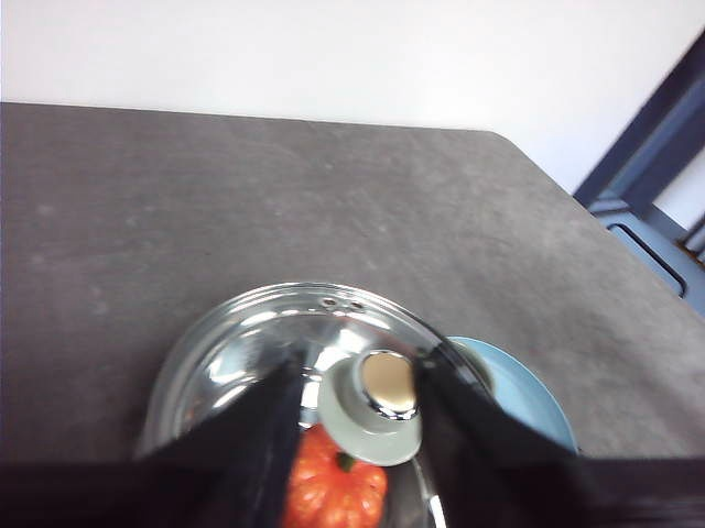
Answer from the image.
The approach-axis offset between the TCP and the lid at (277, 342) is 228 mm.
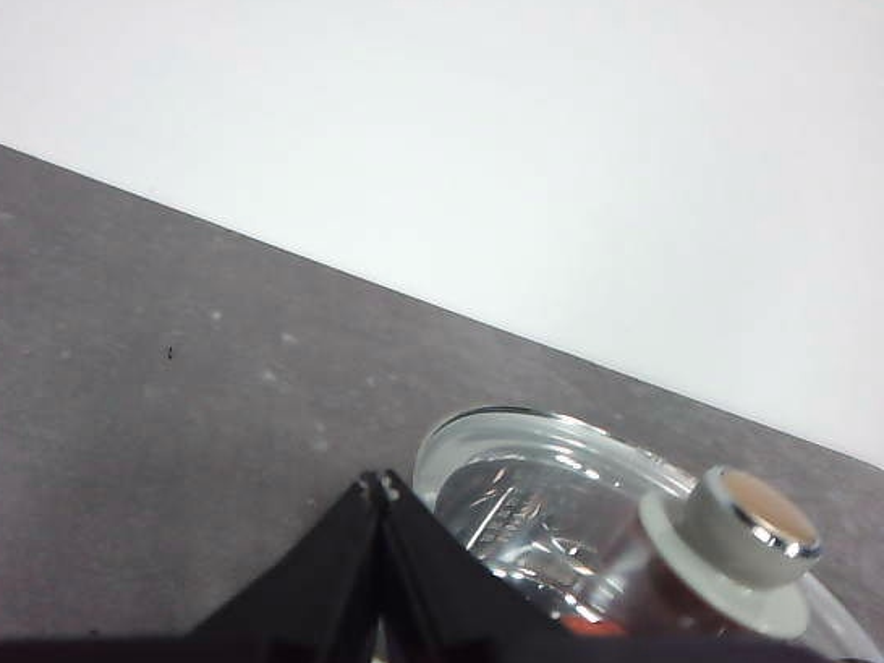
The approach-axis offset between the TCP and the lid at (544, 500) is 225 mm.
